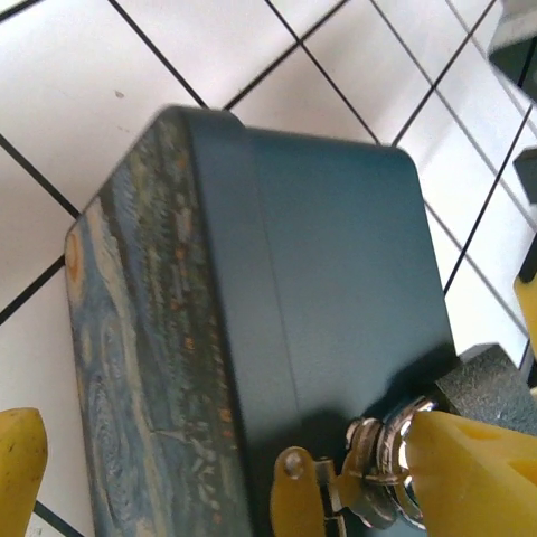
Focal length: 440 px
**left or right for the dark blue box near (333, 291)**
right

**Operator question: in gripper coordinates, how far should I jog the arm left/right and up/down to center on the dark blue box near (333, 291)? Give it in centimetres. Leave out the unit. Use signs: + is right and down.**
(2.5, -2.3)

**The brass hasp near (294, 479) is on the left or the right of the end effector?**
right

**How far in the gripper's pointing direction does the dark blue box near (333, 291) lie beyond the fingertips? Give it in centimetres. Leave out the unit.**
2.0

